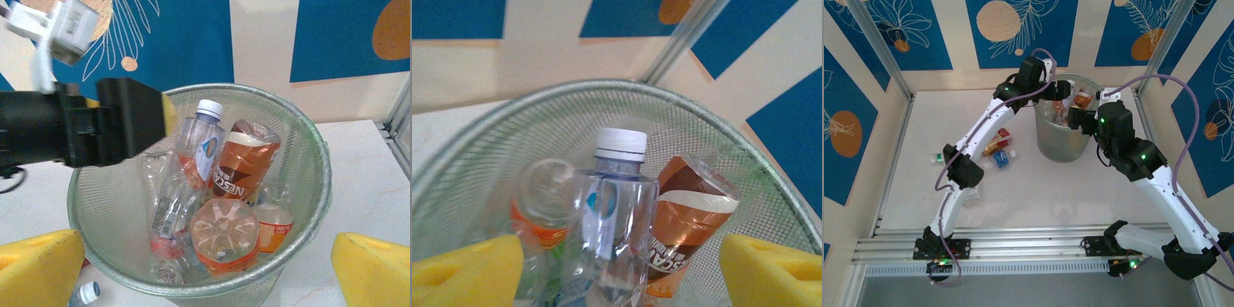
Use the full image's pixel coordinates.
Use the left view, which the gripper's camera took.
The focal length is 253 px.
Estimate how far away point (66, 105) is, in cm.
17.0
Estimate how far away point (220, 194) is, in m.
0.301
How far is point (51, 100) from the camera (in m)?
0.175
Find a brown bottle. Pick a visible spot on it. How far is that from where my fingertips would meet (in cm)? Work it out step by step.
Where the fingertips would meet: pixel (207, 243), depth ≈ 9.4 cm
Brown bottle: pixel (246, 160), depth ≈ 27.3 cm
Ahead = object depth - fingertip depth = 27.3 - 9.4 = 17.9 cm
Right of the fingertips ≈ 4.5 cm
Down from the fingertips ≈ -2.6 cm
Straight-line distance = √(ahead² + right² + down²) = √(17.9² + 4.5² + (-2.6)²) = 18.6 cm
